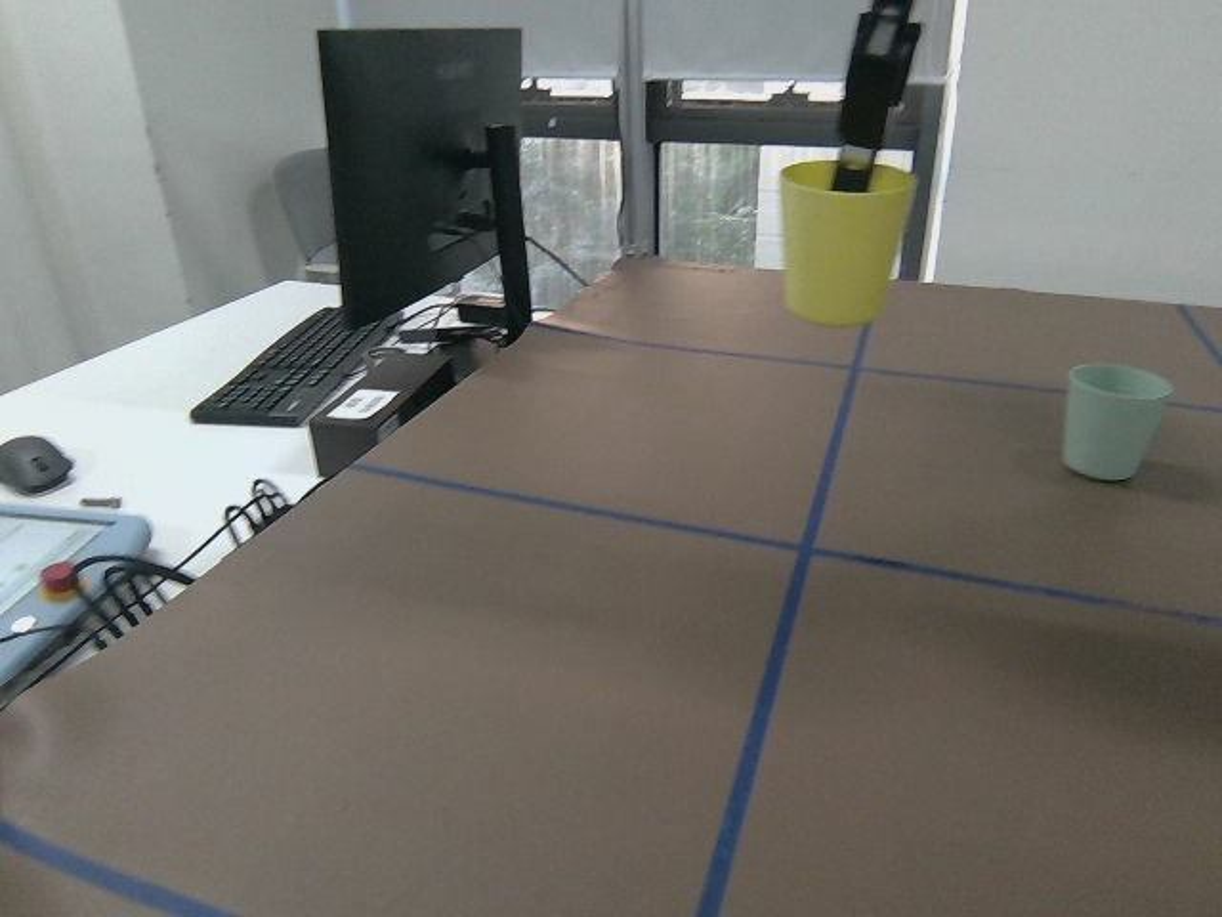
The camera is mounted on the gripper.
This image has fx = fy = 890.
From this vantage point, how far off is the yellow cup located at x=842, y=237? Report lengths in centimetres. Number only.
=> 50.4
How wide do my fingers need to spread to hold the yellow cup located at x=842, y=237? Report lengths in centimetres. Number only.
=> 6.7
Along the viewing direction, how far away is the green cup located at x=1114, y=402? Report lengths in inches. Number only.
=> 28.4
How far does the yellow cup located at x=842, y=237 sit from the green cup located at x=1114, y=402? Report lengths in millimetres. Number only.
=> 363
